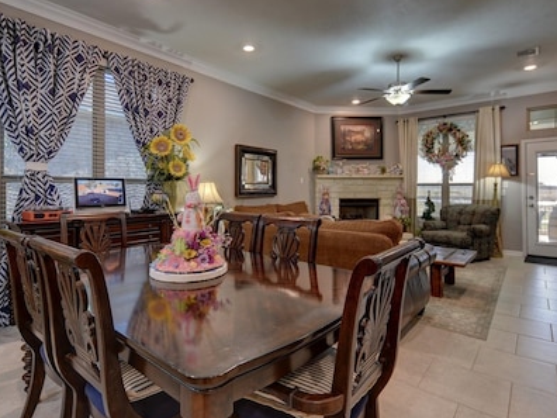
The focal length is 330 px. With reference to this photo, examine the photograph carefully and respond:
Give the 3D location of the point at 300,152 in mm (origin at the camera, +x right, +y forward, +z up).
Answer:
(382, 6425, 1128)

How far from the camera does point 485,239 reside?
5593 mm

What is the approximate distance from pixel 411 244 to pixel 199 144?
3716 millimetres

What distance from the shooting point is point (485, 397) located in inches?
82.1

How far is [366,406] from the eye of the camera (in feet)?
4.19

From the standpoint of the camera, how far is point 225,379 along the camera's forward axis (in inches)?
32.0

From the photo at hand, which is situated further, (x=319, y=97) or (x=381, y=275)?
(x=319, y=97)

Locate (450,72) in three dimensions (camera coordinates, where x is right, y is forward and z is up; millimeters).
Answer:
(2493, 4951, 2027)

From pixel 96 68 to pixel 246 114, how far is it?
244 centimetres

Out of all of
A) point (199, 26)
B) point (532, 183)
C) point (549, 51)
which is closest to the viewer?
point (199, 26)

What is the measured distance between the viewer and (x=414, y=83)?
4.11 meters

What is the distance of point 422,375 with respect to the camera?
2.30 metres

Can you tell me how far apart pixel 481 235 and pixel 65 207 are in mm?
5840

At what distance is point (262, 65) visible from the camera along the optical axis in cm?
446

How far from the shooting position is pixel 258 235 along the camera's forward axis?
2.18 metres

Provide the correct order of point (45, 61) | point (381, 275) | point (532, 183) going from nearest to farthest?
1. point (381, 275)
2. point (45, 61)
3. point (532, 183)

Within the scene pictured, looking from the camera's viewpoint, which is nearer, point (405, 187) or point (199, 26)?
point (199, 26)

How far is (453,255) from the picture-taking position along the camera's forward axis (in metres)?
4.05

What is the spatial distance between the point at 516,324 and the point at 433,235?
8.55 ft

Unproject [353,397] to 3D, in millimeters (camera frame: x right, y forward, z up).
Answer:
(222, 1064, -576)

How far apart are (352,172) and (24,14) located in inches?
226

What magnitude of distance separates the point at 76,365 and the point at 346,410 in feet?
2.99

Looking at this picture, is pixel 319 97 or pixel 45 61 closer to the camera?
pixel 45 61
